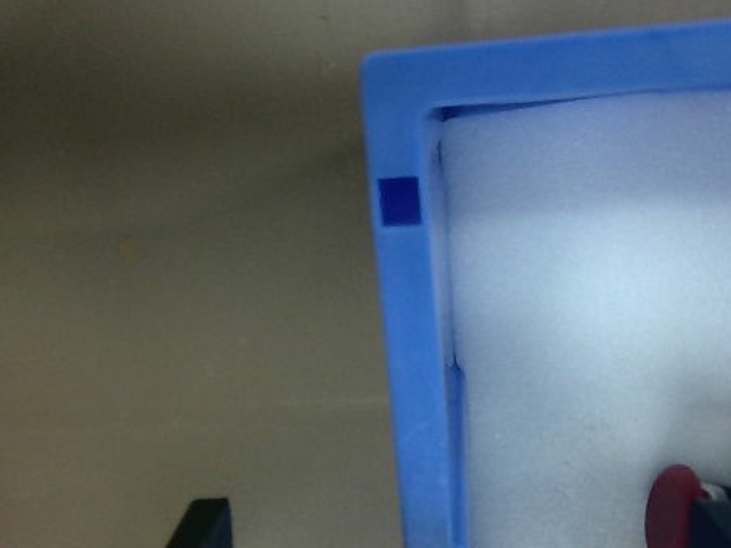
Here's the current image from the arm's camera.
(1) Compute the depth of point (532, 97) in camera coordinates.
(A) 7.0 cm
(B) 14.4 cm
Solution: (B) 14.4 cm
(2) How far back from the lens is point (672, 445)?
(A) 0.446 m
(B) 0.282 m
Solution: (B) 0.282 m
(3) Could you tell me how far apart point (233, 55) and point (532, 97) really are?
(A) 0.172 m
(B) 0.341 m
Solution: (A) 0.172 m
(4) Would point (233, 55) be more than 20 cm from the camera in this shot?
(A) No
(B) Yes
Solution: (B) Yes
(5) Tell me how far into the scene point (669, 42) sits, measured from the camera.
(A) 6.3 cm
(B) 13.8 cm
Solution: (B) 13.8 cm
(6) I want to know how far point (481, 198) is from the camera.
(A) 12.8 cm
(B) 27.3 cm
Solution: (B) 27.3 cm
